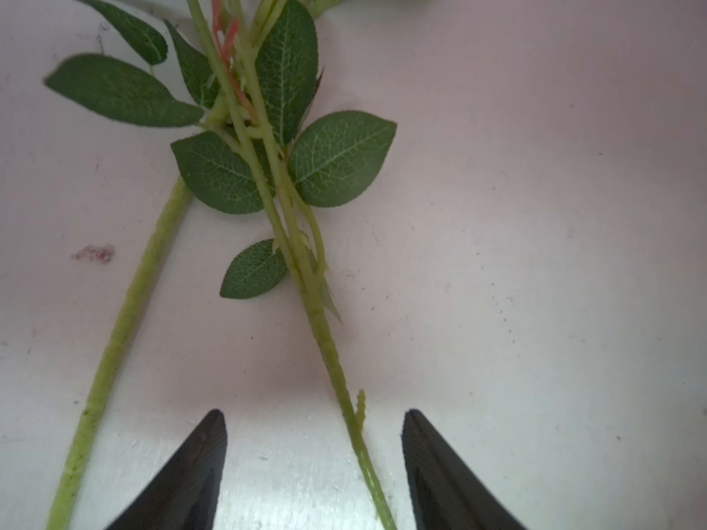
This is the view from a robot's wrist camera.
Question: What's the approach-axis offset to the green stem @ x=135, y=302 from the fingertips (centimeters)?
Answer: 3.8 centimeters forward.

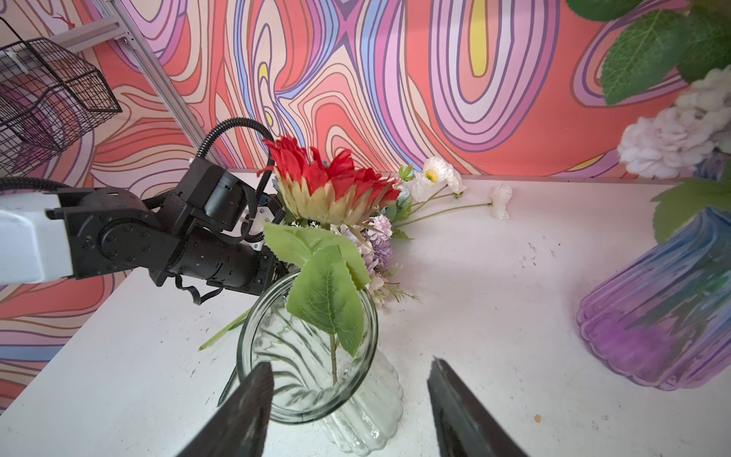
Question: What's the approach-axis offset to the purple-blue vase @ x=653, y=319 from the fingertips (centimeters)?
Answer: 11.0 centimeters forward.

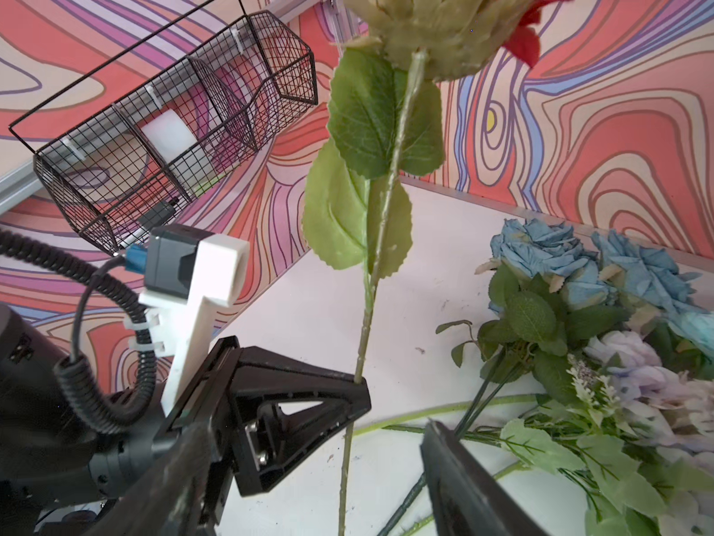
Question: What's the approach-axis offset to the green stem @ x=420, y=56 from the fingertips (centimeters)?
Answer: 6.7 centimeters forward.

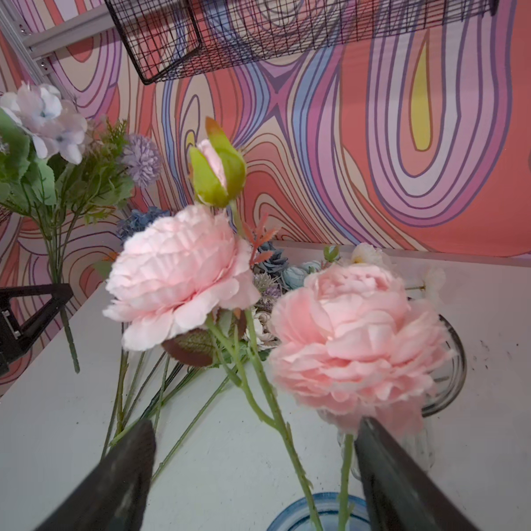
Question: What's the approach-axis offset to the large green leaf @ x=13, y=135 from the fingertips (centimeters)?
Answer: 20.1 centimeters forward.

